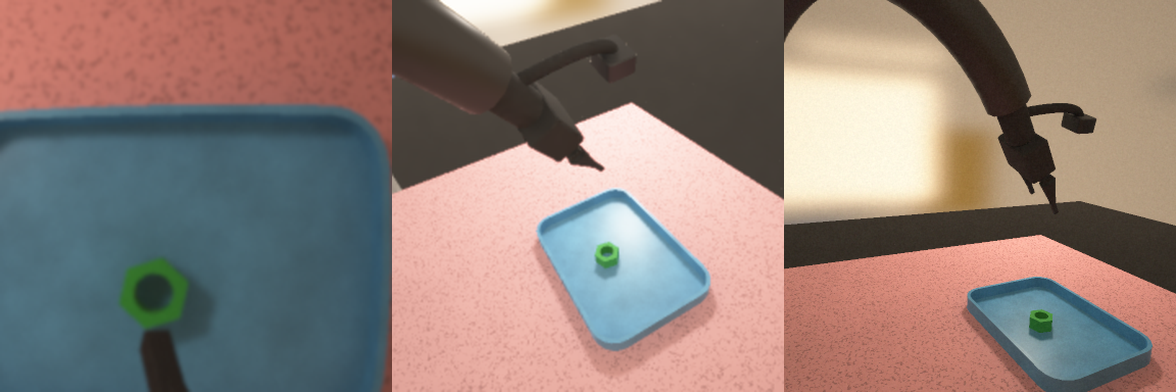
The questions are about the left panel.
What's the depth of the spot at pixel (293, 245) in this frame? Answer in inches.
Answer:
13.3 inches
Camera distance of the nut at (144, 313)? Answer in inches.
Answer:
12.3 inches
From the camera, how far is the tray at (196, 202)? Answer in inches.
Answer:
13.4 inches
